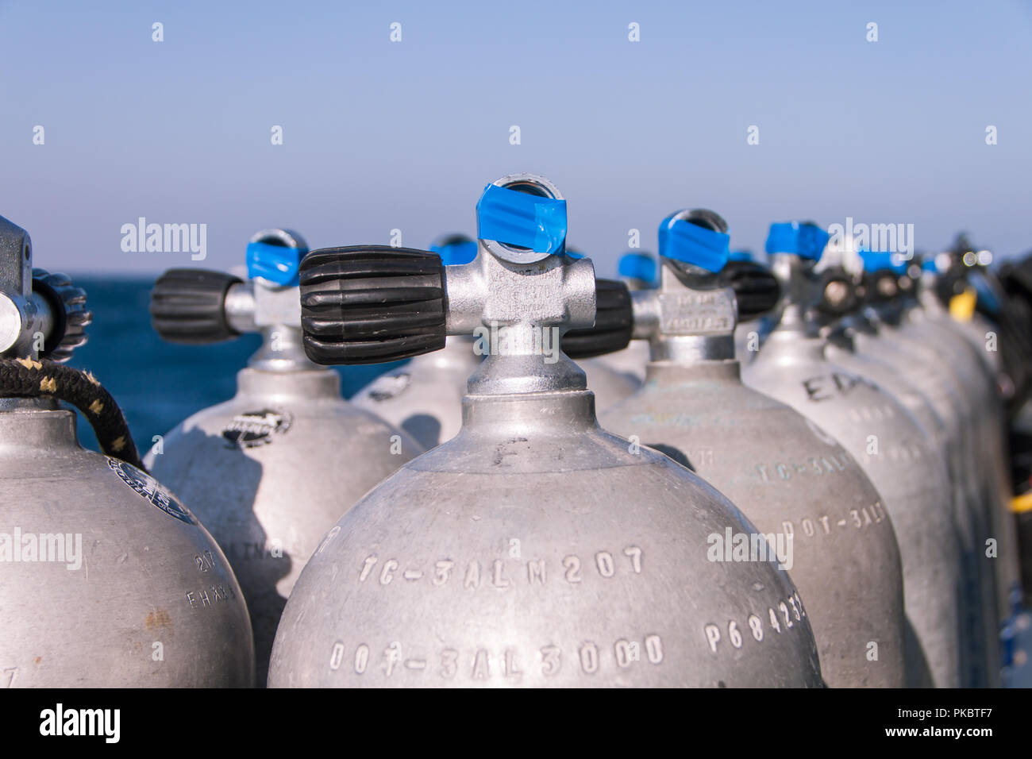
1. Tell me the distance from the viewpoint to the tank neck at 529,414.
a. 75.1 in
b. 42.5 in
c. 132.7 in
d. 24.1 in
d.
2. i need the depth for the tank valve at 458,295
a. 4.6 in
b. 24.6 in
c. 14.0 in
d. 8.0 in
b.
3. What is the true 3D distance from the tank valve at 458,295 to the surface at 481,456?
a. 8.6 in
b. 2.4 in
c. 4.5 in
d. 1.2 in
b.
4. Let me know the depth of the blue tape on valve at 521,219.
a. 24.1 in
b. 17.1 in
a.
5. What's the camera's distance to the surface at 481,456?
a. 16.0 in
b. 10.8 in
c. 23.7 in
c.
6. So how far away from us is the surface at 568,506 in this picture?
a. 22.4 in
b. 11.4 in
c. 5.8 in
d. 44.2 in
a.
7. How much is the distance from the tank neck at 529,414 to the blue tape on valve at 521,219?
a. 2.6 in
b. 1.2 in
a.
